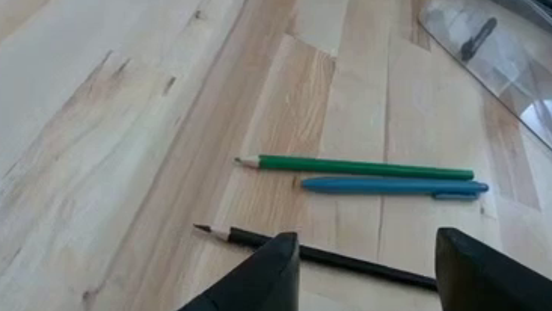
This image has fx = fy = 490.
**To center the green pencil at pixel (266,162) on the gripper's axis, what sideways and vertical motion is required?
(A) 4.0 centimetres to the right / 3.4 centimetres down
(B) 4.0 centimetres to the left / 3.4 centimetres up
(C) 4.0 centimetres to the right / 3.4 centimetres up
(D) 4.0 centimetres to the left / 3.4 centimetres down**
(D)

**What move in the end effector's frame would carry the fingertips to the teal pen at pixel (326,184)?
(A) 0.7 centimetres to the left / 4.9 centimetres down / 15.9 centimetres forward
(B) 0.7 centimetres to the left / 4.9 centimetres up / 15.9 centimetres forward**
(A)

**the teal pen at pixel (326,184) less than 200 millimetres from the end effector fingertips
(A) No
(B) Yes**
(B)

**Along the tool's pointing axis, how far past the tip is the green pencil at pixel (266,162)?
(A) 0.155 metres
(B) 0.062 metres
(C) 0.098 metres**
(A)

